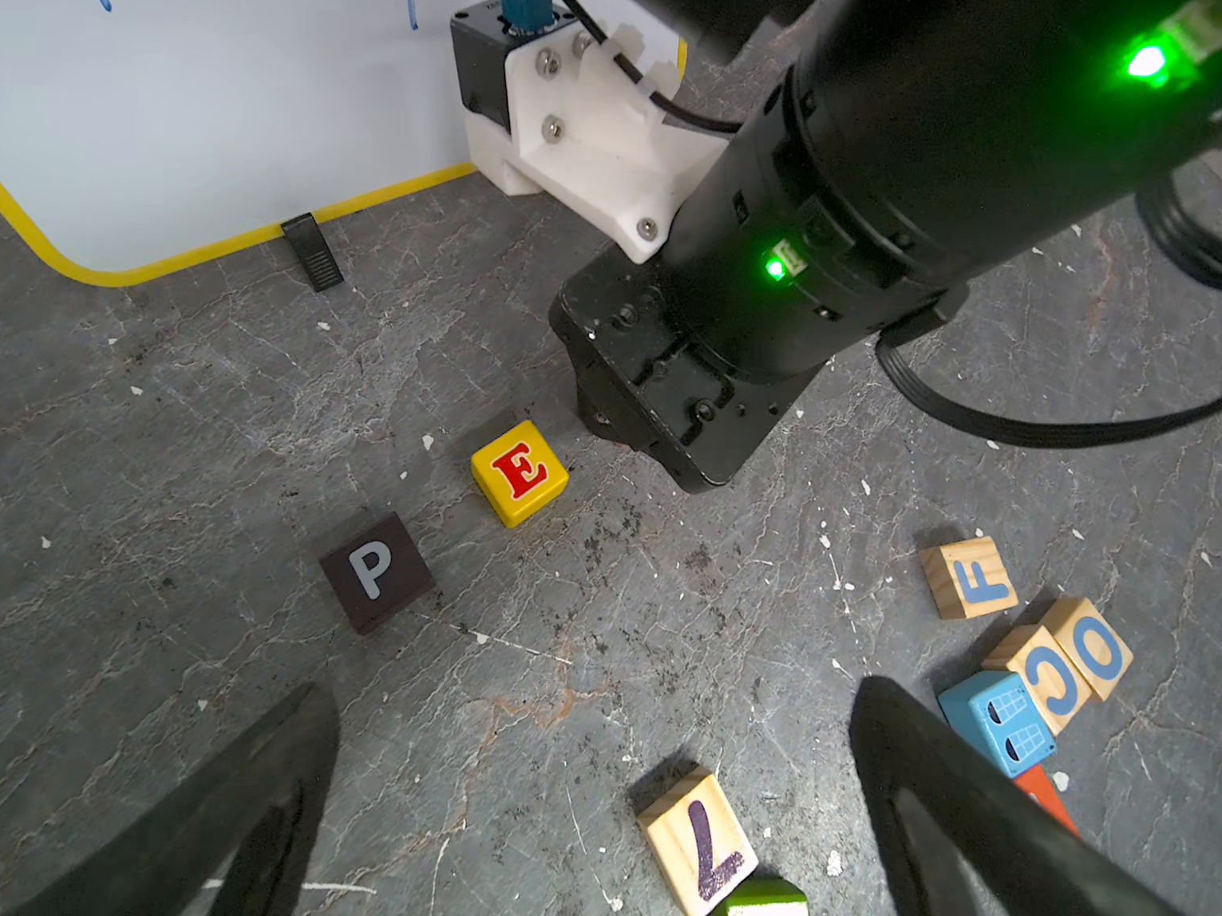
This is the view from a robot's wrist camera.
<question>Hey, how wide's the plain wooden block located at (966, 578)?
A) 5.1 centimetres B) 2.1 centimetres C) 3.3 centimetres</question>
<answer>C</answer>
